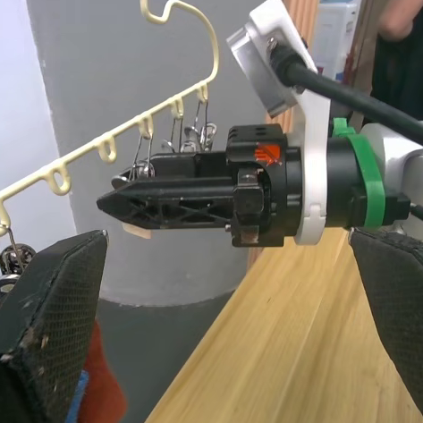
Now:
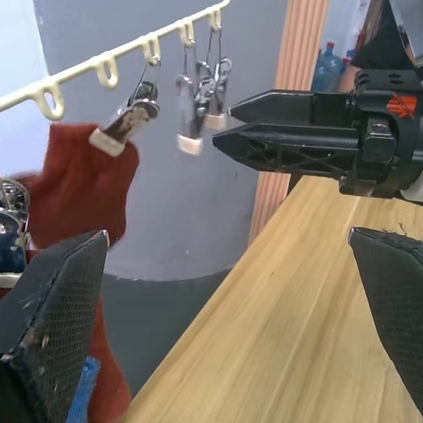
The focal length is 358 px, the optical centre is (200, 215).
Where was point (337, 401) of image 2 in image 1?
[334, 422]
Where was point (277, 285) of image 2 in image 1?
[274, 311]
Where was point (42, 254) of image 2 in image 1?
on the gripper
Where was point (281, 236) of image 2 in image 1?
[276, 263]
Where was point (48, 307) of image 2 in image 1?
on the gripper
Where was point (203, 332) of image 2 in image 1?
[205, 359]
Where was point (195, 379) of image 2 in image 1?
[199, 405]
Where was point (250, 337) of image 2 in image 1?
[250, 362]
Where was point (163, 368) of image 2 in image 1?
[168, 395]
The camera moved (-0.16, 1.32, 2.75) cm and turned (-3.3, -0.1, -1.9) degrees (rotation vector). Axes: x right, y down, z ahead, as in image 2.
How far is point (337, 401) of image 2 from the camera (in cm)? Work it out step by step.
Match in image 1: (334, 422)
Lens distortion: small
Corrected for the turn = (334, 422) rotated by (3.3, 0.1, 1.9) degrees = (324, 400)
Shift in x = 324 - 337 = -13 px
Pixels from centre = 324 - 200 = 124 px
Depth = (focal length · move right - pixels from centre · move ahead) / shift = (358 · (-0.16) - 124 · 2.75) / (-13) = (-57.28 - 341) / (-13) = -398.28 / (-13) = 30.6 cm
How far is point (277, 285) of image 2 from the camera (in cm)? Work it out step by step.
Match in image 1: (274, 311)
Lens distortion: small
Corrected for the turn = (274, 311) rotated by (3.3, 0.1, 1.9) degrees = (271, 292)
Shift in y = 292 - 285 = 7 px, too small to triangulate
Depth ≈ 39.8 cm
